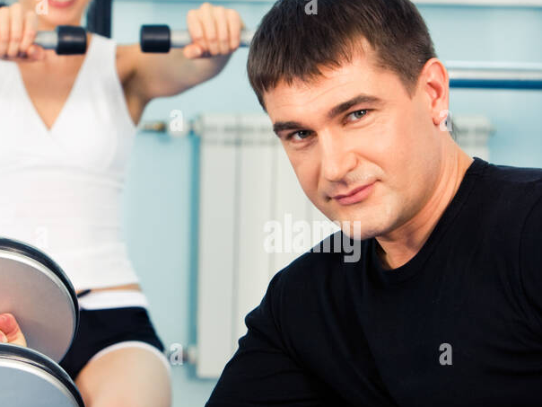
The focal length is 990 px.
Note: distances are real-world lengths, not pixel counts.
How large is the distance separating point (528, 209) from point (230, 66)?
7.58 ft

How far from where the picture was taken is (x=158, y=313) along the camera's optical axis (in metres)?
3.30

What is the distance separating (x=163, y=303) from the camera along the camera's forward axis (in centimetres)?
329

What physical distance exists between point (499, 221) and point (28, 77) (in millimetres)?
1213

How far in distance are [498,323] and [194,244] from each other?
7.53 ft

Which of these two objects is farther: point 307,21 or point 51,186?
point 51,186

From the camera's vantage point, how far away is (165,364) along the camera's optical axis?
1809 mm

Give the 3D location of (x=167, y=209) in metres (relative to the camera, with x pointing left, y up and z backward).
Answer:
(0.34, -0.02, -3.28)

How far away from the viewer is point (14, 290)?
108cm

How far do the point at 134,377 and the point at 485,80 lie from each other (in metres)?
1.12

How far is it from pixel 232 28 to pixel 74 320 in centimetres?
89

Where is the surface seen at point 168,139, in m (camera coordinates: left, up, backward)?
(0.33, 0.20, -3.26)

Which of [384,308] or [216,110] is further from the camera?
[216,110]

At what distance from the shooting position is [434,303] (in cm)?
108

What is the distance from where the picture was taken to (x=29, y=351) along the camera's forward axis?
2.82ft

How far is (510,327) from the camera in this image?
104 centimetres

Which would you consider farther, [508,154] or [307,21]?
[508,154]

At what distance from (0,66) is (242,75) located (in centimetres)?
140

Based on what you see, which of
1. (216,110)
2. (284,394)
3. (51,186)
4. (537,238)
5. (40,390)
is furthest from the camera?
(216,110)

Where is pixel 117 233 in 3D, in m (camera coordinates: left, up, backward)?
(0.30, -0.06, -1.96)

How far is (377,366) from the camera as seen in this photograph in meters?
1.13

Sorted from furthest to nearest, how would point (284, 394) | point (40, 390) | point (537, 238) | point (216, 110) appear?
point (216, 110) > point (284, 394) > point (537, 238) > point (40, 390)

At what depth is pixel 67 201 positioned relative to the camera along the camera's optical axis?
1898 millimetres
